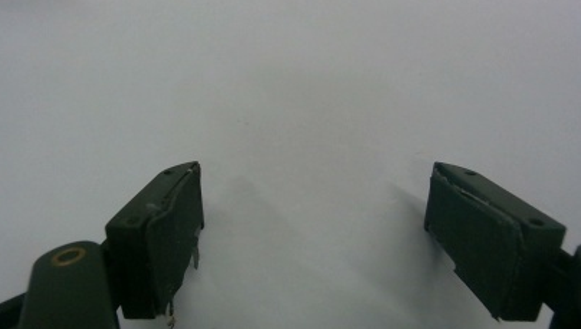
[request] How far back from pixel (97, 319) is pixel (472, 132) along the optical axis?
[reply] 0.079 m
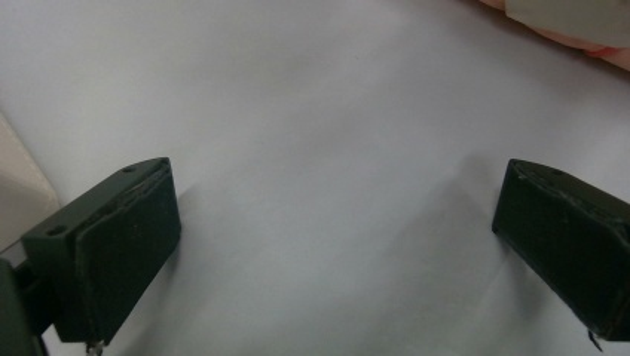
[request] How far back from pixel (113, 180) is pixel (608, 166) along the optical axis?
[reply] 0.038 m
